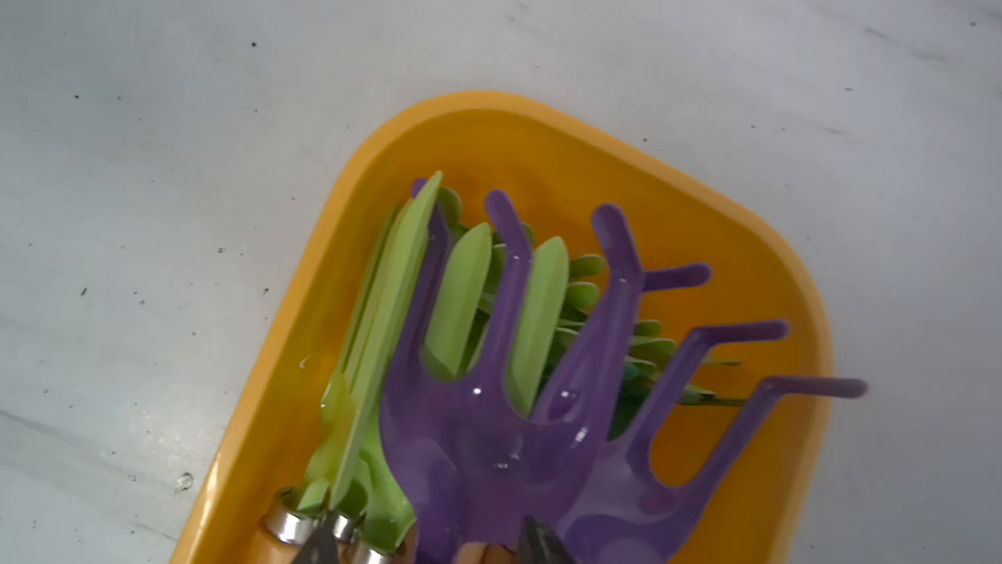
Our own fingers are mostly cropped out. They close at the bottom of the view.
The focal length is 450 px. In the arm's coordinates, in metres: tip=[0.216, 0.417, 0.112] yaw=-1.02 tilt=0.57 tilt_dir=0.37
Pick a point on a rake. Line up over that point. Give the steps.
Rake: at (474, 441)
Going straight down, the gripper lands at: (423, 494)
Offset right in the picture: about 0.014 m
Offset up in the picture: about 0.015 m
Picture right, in the arm's axes = (cos(yaw), sin(yaw)) = (cos(-1.02), sin(-1.02)) = (0.523, -0.852)
Picture up, in the arm's axes = (-sin(yaw), cos(yaw)) = (0.852, 0.523)
Move = offset right * picture right + offset up * picture up = 0.014 * (0.523, -0.852) + 0.015 * (0.852, 0.523) = (0.020, -0.004) m
Target = tip + move = (0.216, 0.417) + (0.020, -0.004) = (0.236, 0.413) m
Distance to move = sqrt(0.020^2 + (-0.004)^2) = 0.02040 m
Lined up before the move (within 0.02 m)? 0.02040 >= 0.02, so no
